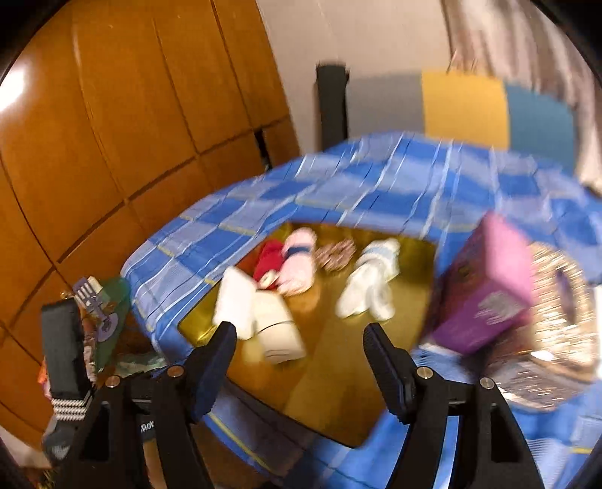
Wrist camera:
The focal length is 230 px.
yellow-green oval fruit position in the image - not in the image
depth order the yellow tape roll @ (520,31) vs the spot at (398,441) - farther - no yellow tape roll visible
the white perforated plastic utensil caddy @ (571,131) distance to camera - no white perforated plastic utensil caddy in view
